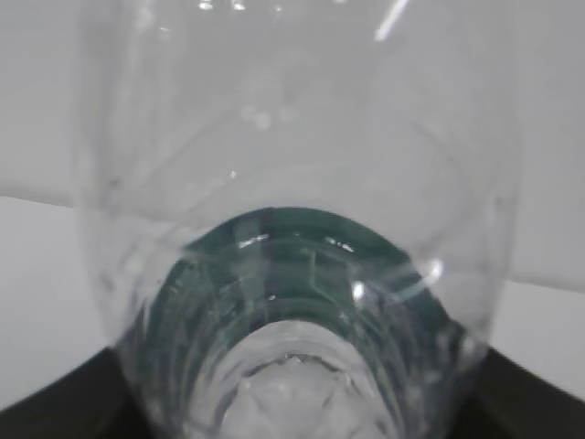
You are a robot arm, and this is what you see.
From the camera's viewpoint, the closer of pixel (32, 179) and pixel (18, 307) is pixel (18, 307).
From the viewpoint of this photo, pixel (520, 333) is 17.3 inches away.
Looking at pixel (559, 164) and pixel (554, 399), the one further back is pixel (559, 164).
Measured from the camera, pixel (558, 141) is 17.6 inches away.
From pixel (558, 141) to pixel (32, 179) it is 23.1 inches.
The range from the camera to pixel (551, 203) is 19.1 inches.
